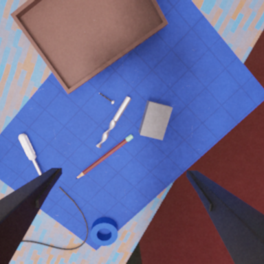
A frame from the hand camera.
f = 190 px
The pencil located at x=106, y=155 further away than the tray located at x=86, y=33? Write 1 for yes and 0 for no.
Answer:
1
The bolt located at x=107, y=98 further away than the spot at x=79, y=211? Write 1 for yes and 0 for no.
Answer:
0
distance from camera to the screwdriver located at x=29, y=151? (Unit: cm) Tell me briefly.
Answer:
Its depth is about 34.7 cm.
What depth does the camera see the block located at x=155, y=119 at? (Unit: cm) Tell me briefly.
Answer:
Roughly 34.0 cm.
how far is it the screwdriver located at x=29, y=151 to the bolt located at x=107, y=98
(Unit: cm) Tell me briefly.
Answer:
That's roughly 17.6 cm.
How far do you reckon the spot at x=245, y=95 is from the pencil located at x=106, y=155? (Unit: cm) Tell me briefly.
Answer:
Around 28.4 cm.
depth of the spot at x=165, y=111
(Unit: cm) Tell me briefly.
Answer:
Somewhere near 33.7 cm.
Please verify whether the lens is less than 20 cm from the spot at x=245, y=95. Write 1 for yes and 0 for no.
Answer:
0
